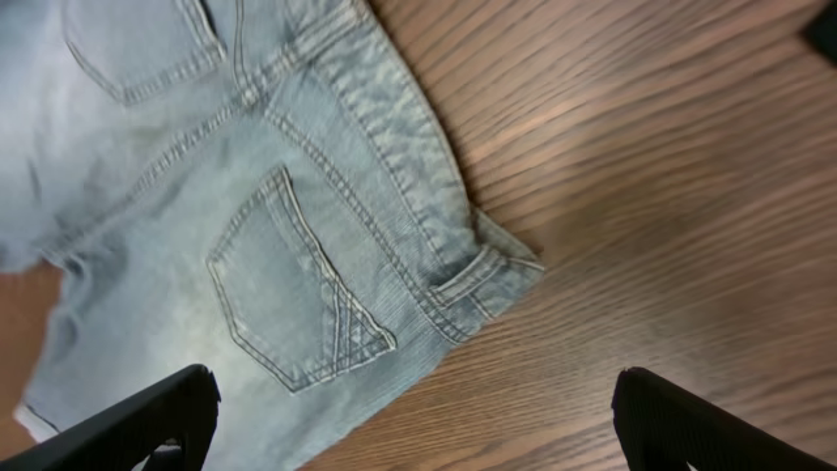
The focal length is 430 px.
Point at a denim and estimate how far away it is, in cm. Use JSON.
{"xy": [233, 190], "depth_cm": 29.4}
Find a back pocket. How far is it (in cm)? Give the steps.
Pixel: (301, 325)
Edges: (234, 215), (336, 374)
Apparent size = √((336 − 234)² + (374 − 215)²) = 189 px
Real size ≈ 13.1 cm
Depth = focal length × real size / apparent size = 430 × 13.1 / 189 = 29.8 cm
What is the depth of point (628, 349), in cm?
22.1
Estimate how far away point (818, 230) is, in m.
0.183
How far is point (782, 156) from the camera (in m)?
0.182
